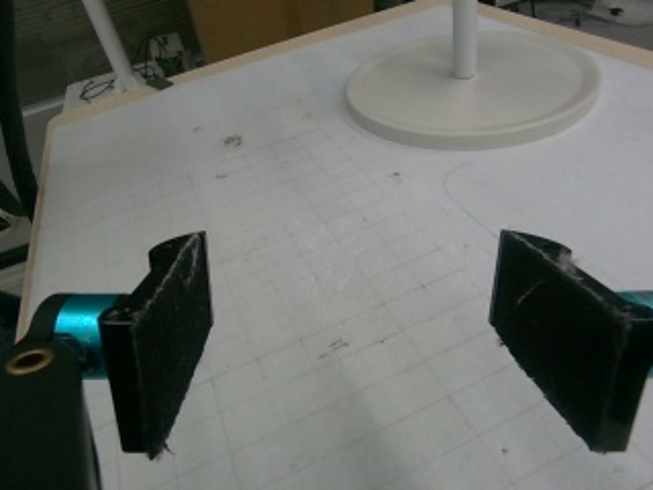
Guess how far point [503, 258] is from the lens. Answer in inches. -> Roughly 4.1 inches.
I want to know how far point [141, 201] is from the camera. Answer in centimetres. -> Roughly 34.3 centimetres from the viewpoint.
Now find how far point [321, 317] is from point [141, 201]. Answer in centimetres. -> Best guess: 19.3 centimetres.
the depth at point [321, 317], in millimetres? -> Maybe 234 millimetres.
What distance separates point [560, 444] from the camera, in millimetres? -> It's roughly 174 millimetres from the lens.
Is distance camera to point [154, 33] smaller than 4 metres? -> yes
